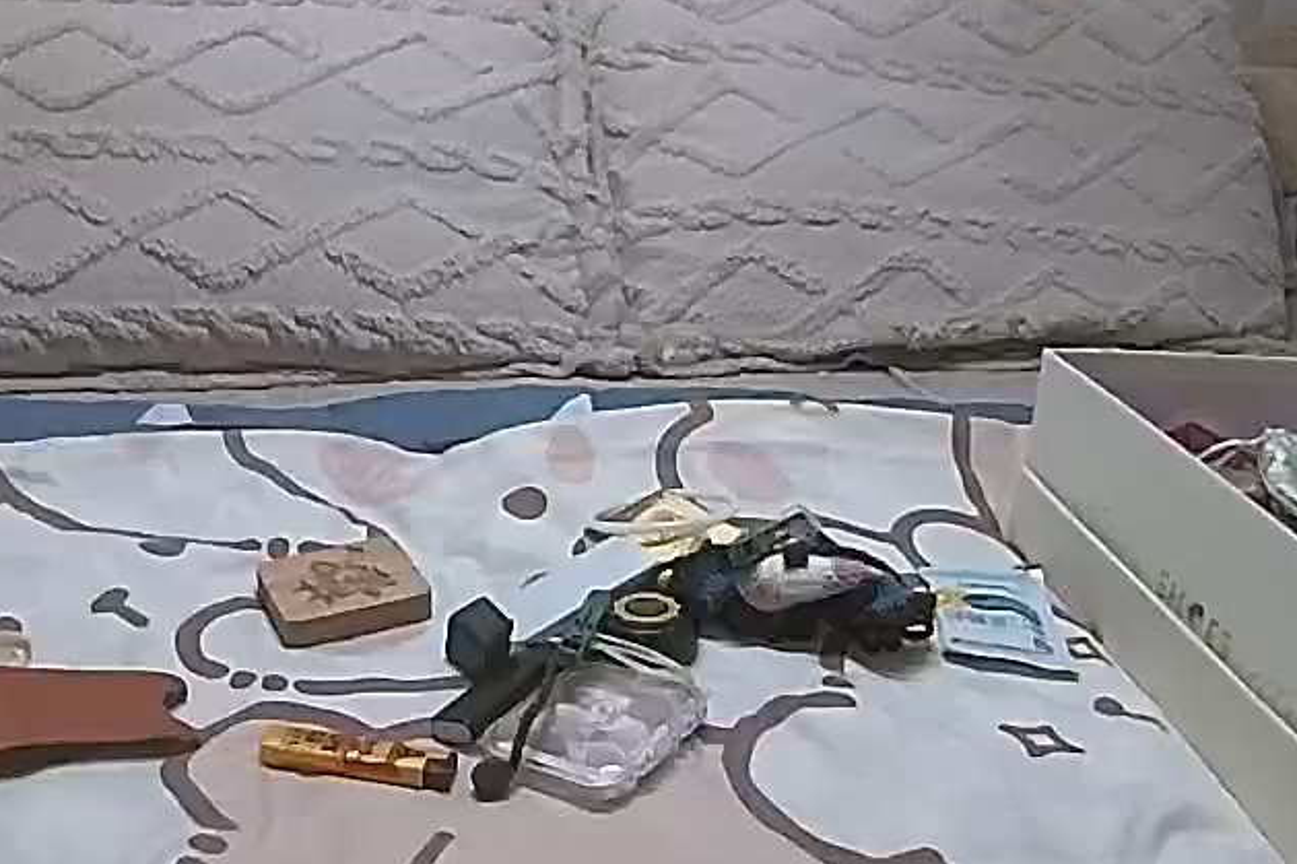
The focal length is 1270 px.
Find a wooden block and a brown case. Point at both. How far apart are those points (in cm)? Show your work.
Wooden block: pixel (341, 592), depth ≈ 61.1 cm
Brown case: pixel (60, 708), depth ≈ 50.4 cm
Difference in the image plane ≈ 11.5 cm
Depth difference = 61.1 - 50.4 = 10.7 cm
Total distance = sqrt(difference in the image plane^2 + depth difference^2) = sqrt(11.5^2 + 10.7^2) = 15.7 cm
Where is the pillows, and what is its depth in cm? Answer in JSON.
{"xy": [522, 159], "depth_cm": 96.7}
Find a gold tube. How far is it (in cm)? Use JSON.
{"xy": [355, 759], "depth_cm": 50.1}
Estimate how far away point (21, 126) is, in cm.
86.1
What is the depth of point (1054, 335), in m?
0.982
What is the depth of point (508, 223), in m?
0.947
